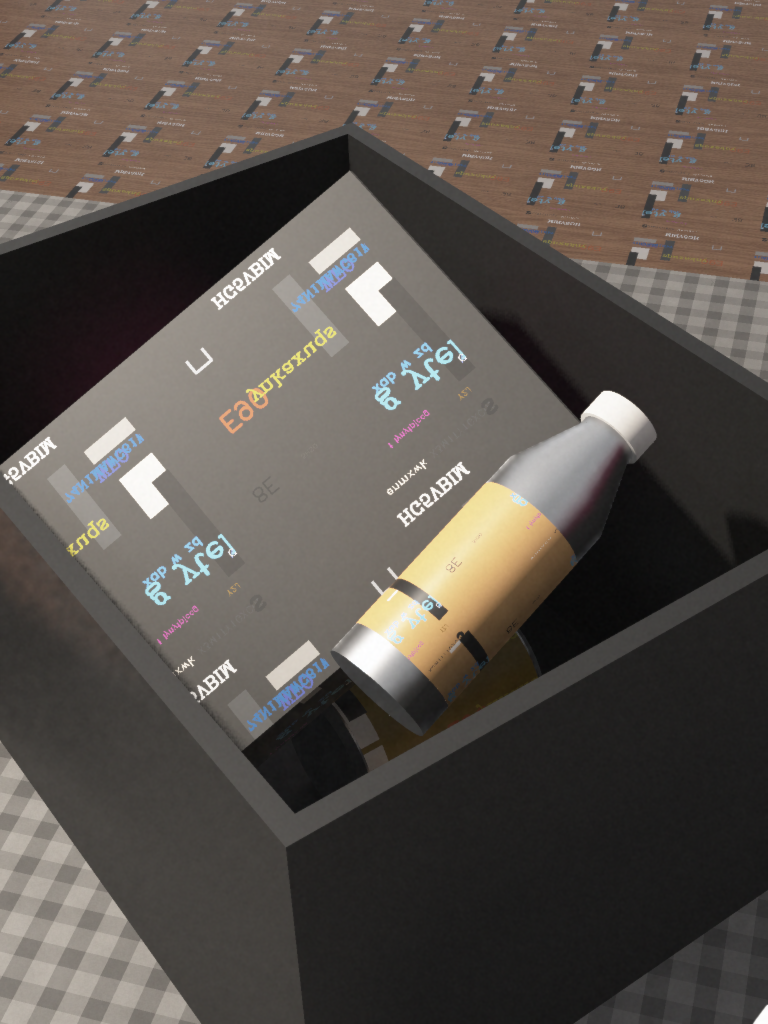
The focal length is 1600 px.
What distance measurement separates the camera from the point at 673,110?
283.6cm

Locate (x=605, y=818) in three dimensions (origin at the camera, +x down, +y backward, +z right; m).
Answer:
(0.118, -0.617, 0.085)

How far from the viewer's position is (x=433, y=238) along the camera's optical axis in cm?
84.5

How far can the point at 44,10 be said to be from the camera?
3.264m

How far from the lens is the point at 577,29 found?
3115 millimetres

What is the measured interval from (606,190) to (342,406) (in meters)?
2.009

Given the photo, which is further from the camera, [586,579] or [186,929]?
[586,579]

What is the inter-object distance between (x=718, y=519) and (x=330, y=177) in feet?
0.988

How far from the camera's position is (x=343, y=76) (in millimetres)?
2983

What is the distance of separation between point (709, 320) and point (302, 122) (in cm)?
184.7

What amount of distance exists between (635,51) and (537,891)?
265.3 cm

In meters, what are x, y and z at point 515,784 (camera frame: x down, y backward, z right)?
(0.096, -0.564, 0.046)

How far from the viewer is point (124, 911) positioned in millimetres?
745

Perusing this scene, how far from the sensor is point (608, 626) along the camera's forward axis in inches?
33.58

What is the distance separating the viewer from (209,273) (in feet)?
2.851

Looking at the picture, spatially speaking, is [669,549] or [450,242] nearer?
[669,549]
